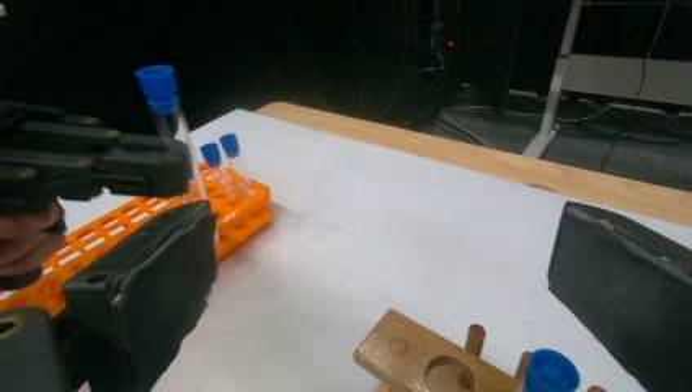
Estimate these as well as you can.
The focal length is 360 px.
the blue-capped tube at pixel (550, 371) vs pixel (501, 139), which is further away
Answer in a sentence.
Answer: I think pixel (501, 139).
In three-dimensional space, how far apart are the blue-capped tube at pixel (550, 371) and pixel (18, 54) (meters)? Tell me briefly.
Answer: ~1.24 m
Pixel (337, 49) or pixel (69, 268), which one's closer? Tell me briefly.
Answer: Closer: pixel (69, 268)
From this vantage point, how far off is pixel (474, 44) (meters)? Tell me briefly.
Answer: Roughly 1.92 m from the viewpoint.
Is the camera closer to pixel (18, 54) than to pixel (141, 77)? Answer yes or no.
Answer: no
